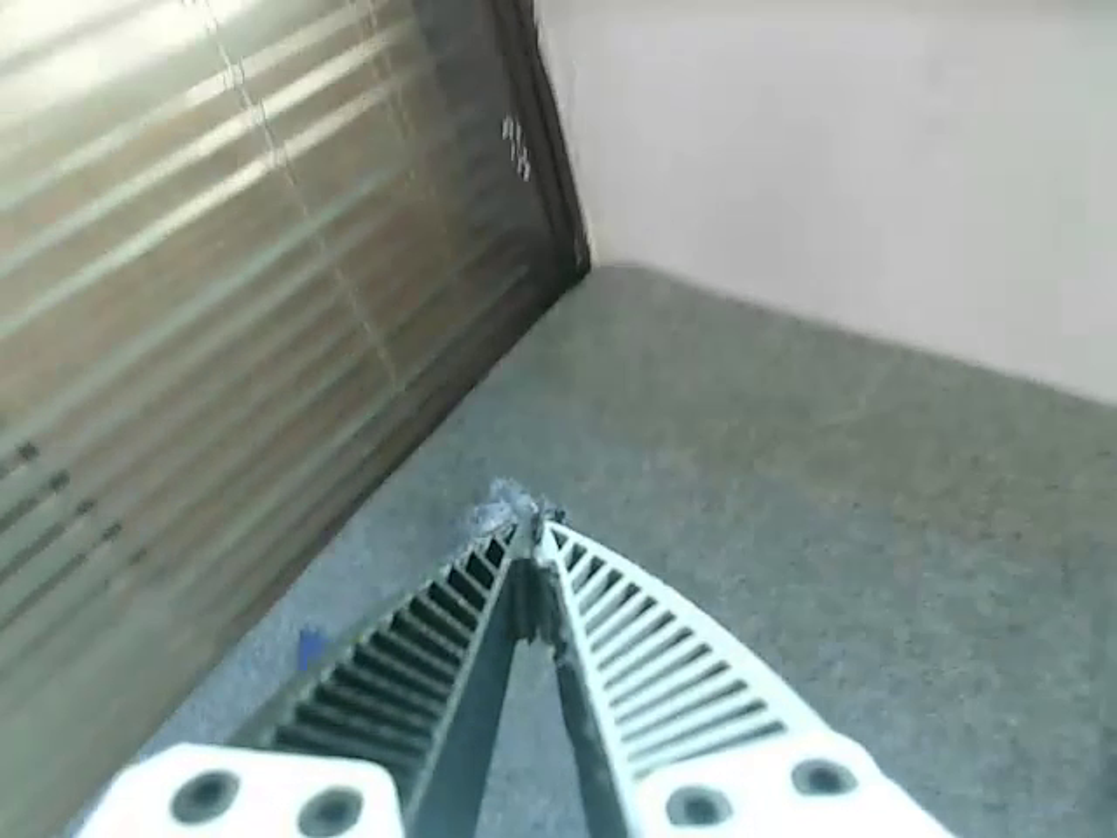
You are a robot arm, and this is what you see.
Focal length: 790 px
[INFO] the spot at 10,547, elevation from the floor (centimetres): 12.4
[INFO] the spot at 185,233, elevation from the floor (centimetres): 20.4
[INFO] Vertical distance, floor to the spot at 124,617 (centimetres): 4.1
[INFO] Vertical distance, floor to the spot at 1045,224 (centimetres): 9.4
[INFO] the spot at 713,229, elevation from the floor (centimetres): 4.2
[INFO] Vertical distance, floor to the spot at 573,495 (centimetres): 0.0
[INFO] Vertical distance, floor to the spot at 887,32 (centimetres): 18.8
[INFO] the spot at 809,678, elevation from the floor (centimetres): 0.0
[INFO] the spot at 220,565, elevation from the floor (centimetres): 1.9
